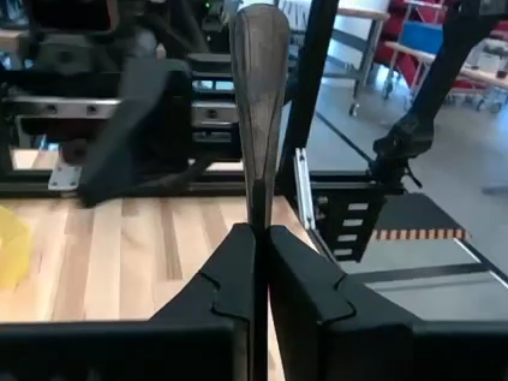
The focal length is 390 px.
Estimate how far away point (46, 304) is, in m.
0.485
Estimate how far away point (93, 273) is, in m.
0.540
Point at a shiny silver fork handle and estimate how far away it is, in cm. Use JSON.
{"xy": [260, 33], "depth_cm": 10.6}
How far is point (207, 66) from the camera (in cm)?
19.4
